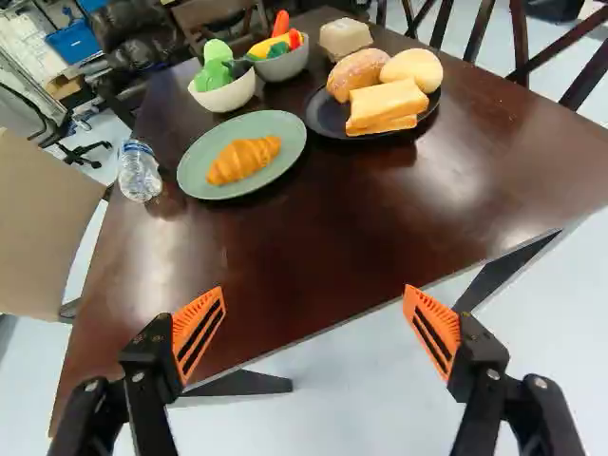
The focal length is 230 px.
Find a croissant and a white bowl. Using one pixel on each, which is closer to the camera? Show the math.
Croissant: pixel (241, 157), depth ≈ 37.6 cm
White bowl: pixel (235, 94), depth ≈ 52.1 cm
Depths: 37.6 < 52.1
Closer: croissant
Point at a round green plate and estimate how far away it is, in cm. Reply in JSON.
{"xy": [258, 123], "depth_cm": 48.1}
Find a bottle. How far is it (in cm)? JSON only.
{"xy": [140, 182], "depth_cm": 39.8}
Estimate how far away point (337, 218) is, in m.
0.310
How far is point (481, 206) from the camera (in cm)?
27.1
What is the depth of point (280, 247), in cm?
30.3
